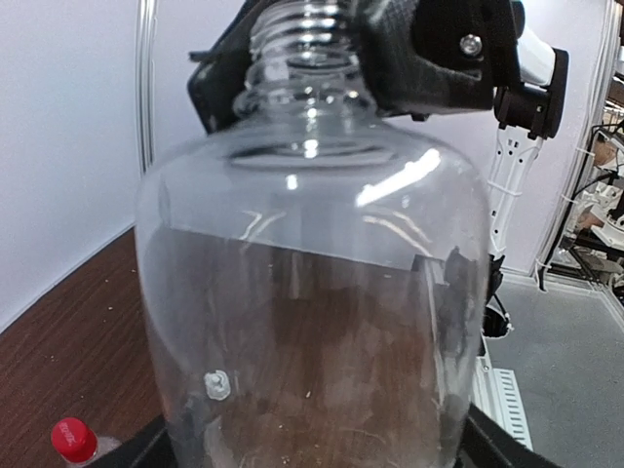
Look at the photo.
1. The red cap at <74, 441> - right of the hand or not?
No.
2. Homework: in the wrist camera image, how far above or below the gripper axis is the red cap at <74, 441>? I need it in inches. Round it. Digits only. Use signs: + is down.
4
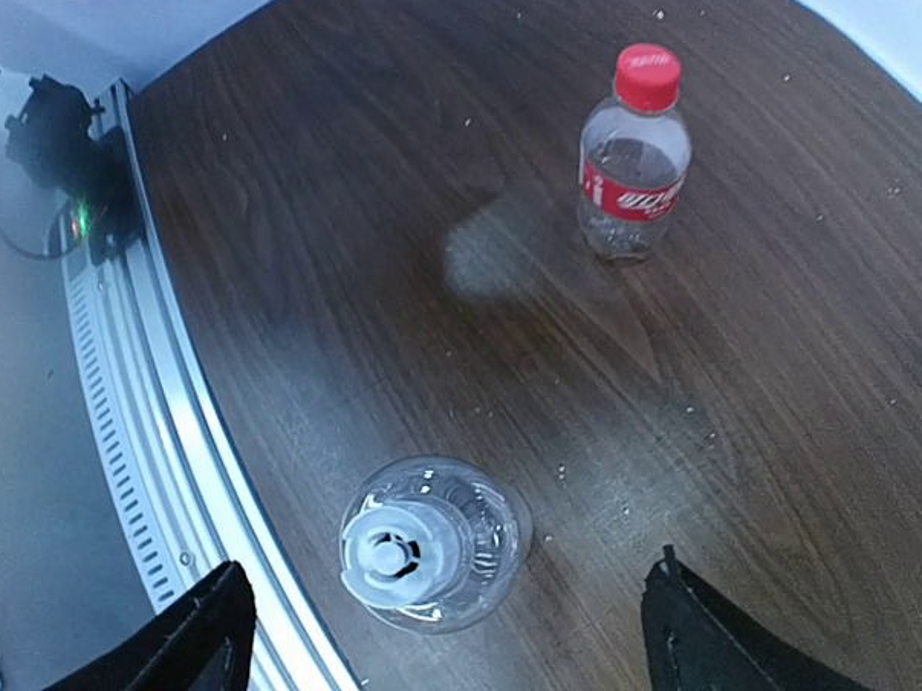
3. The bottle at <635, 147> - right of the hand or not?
Yes.
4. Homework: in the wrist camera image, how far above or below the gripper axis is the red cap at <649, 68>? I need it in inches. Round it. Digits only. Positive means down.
-4
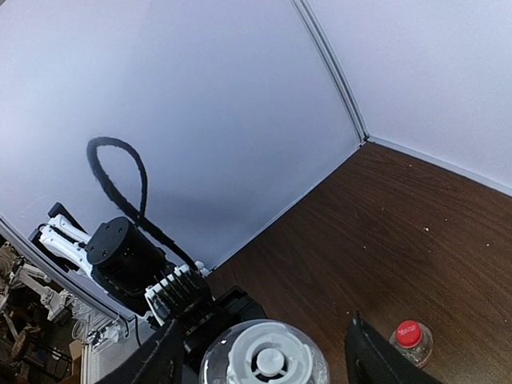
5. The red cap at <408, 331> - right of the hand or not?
Yes.
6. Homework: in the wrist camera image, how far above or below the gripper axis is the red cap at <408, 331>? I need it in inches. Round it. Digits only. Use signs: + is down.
6
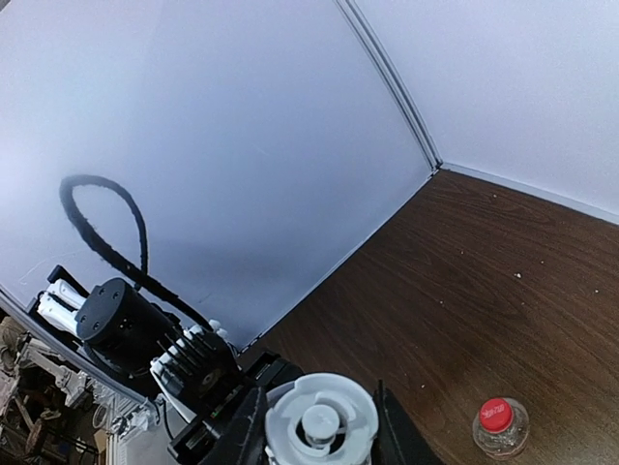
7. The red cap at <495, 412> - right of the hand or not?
Yes.
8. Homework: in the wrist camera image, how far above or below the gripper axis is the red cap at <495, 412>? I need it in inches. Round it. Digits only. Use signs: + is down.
6
